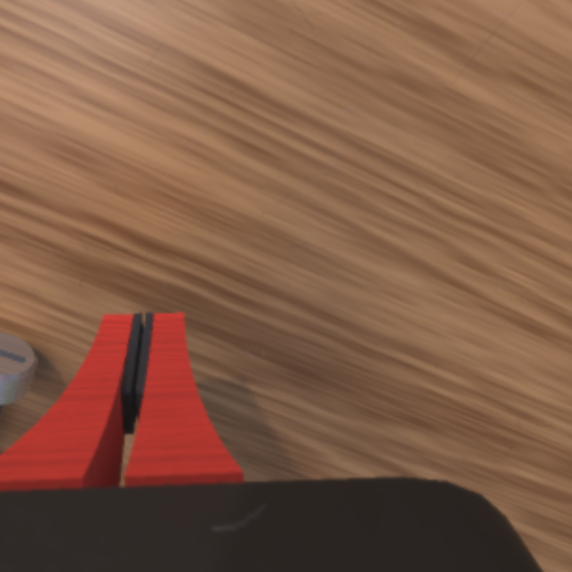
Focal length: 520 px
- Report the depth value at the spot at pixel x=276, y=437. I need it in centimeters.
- about 18.5 centimetres
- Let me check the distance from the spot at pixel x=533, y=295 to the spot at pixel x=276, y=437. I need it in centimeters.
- about 9.3 centimetres
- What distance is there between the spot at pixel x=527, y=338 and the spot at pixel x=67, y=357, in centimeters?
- about 14.6 centimetres
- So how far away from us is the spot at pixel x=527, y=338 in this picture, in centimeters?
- about 18.5 centimetres
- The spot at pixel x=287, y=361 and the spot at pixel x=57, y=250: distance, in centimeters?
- about 8.0 centimetres
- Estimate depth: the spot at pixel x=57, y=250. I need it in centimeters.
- about 14.5 centimetres
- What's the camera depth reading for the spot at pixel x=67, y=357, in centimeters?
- about 16.0 centimetres
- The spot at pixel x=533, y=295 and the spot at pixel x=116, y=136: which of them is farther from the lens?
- the spot at pixel x=533, y=295
